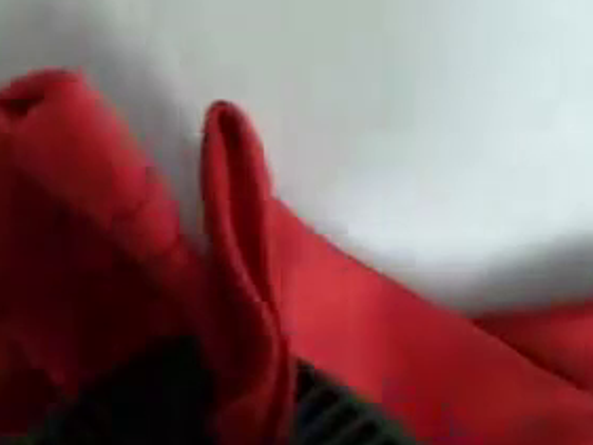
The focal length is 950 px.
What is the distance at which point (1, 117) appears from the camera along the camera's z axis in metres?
0.127

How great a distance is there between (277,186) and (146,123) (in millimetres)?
22

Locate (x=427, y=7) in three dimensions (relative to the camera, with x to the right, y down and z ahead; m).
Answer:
(0.020, -0.034, 0.149)

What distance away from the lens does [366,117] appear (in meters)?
0.150

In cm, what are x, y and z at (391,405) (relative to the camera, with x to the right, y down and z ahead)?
(1.5, 2.9, 15.0)

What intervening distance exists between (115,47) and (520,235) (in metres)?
0.072

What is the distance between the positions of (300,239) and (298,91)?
0.90 inches

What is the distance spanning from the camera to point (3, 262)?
0.131 m

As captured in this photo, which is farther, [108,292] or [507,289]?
[507,289]

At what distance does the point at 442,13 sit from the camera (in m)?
0.150

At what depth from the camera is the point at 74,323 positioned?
0.134m

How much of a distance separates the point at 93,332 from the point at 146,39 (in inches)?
1.71

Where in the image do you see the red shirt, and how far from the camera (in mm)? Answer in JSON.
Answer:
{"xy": [17, 258], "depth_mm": 132}

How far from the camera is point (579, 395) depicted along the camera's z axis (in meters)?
0.153

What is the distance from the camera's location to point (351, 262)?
0.147 meters

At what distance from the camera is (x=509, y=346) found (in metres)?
0.151

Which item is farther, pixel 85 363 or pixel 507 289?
pixel 507 289
